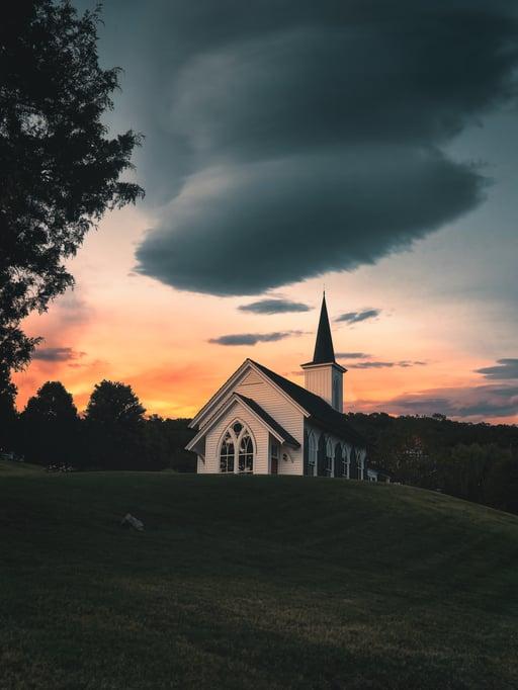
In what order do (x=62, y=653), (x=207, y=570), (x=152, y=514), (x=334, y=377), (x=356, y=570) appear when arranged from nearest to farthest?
(x=62, y=653) < (x=207, y=570) < (x=356, y=570) < (x=152, y=514) < (x=334, y=377)

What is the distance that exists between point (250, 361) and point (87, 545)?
3085 cm

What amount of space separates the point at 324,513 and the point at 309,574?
11772mm

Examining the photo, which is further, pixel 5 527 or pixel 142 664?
pixel 5 527

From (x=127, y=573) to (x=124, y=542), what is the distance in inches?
169

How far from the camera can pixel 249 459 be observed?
4650 centimetres

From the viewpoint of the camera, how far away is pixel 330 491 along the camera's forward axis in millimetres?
35594

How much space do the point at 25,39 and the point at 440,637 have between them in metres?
21.5

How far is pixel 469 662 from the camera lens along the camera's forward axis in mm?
12000

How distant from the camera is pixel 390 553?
2520 centimetres

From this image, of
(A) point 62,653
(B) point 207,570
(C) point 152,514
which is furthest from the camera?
(C) point 152,514

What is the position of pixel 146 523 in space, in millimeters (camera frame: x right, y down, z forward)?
(-3972, 6288, 23703)

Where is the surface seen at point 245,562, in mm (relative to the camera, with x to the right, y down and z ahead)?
(-398, 6317, 19594)

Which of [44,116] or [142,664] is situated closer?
[142,664]

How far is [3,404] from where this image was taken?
76.4 metres

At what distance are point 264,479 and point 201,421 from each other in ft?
41.4

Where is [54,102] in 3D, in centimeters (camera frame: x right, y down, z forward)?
(-712, -842, 2339)

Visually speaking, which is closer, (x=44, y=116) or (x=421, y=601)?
(x=421, y=601)

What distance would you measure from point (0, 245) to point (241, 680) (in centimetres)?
1731

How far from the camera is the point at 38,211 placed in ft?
76.7

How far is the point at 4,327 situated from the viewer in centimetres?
2405

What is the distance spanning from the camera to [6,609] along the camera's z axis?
10.9 meters

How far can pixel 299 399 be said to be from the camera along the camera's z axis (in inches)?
1965
